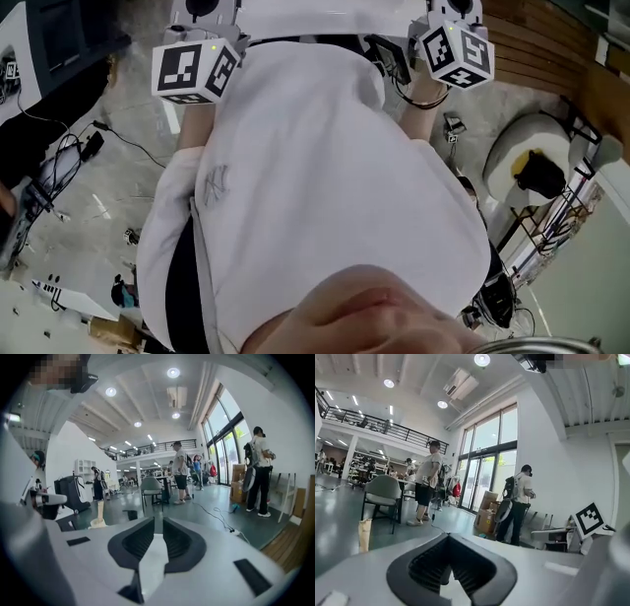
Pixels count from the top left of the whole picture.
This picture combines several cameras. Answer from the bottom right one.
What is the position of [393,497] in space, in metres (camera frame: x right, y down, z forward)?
(-0.966, 0.219, 1.095)

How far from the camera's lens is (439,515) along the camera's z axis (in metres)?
2.812

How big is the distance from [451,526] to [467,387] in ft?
17.614

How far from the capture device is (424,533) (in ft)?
4.926

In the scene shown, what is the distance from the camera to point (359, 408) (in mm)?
4045

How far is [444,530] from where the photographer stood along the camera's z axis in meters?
1.924

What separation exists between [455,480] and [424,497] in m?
3.223

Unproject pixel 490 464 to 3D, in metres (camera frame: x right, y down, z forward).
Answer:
(0.701, -0.593, 4.332)

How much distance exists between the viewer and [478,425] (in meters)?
5.425

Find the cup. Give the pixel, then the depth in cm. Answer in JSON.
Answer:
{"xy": [365, 535], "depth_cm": 16.8}

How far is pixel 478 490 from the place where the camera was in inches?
174.39

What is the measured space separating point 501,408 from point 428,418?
4.348m

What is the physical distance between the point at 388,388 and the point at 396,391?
54.0cm

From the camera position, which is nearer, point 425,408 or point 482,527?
point 482,527

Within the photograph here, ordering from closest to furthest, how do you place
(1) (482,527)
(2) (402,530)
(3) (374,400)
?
(2) (402,530)
(1) (482,527)
(3) (374,400)

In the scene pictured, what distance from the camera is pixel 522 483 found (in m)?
1.941

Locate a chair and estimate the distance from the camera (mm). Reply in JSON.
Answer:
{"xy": [381, 495], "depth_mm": 972}

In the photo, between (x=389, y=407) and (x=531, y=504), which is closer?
(x=531, y=504)

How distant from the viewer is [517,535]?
6.241ft
